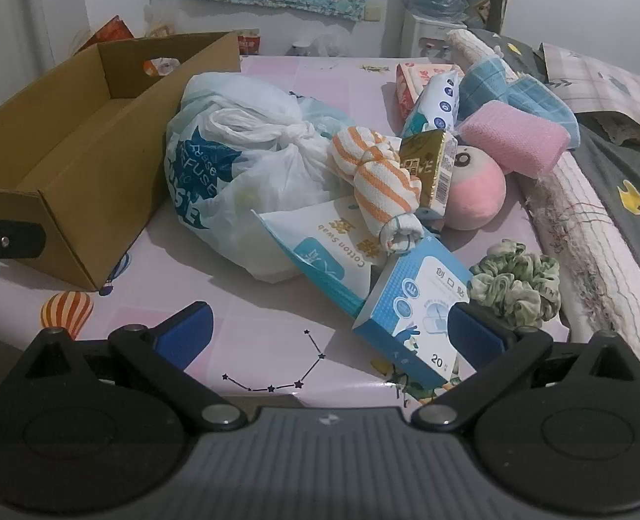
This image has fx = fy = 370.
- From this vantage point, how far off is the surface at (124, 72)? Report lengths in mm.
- I'd estimate 458mm.
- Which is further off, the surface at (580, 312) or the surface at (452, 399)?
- The surface at (580, 312) is the farther one.
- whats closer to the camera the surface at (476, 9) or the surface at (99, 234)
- The surface at (99, 234), it seems.
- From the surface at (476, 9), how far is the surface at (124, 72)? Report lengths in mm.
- Around 1656mm.
